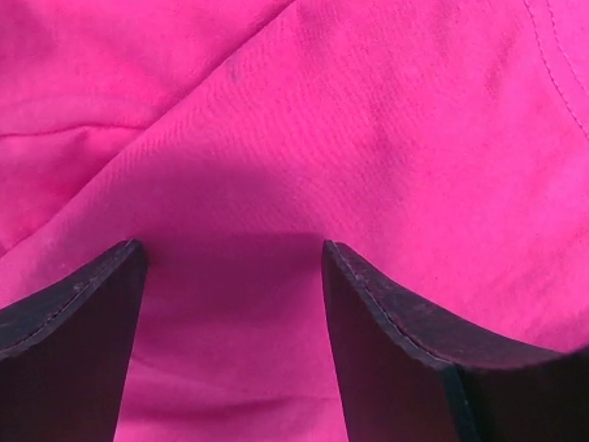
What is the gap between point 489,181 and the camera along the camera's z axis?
0.164m

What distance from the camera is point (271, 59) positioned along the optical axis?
0.467 ft

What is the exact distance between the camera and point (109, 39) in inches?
5.48

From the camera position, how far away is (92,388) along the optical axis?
0.103 metres

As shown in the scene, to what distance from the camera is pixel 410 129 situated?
6.02 inches

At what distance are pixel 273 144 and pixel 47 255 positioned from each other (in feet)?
0.237

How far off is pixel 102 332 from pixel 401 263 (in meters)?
0.093

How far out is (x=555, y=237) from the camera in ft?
0.562

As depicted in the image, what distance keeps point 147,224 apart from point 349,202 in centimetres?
6.0

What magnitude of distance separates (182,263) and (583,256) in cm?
12.9

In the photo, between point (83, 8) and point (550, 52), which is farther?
point (550, 52)

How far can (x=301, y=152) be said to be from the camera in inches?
5.77

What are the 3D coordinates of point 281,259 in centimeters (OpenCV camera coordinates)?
(-0.4, 1.1, 15.5)

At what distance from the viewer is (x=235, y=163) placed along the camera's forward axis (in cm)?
14.3

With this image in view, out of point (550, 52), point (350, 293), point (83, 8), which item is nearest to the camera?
point (350, 293)

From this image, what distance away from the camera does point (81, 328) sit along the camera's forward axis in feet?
0.312

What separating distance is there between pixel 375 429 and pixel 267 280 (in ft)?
0.225

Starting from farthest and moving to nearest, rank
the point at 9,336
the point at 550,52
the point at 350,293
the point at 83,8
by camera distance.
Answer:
the point at 550,52, the point at 83,8, the point at 350,293, the point at 9,336

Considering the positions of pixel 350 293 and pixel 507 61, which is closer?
pixel 350 293

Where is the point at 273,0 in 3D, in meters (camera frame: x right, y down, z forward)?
(-0.006, -0.064, 0.144)

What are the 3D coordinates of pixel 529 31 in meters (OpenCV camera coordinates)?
(0.069, -0.056, 0.153)

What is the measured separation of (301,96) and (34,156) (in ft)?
0.257

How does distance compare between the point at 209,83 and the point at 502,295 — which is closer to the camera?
the point at 209,83
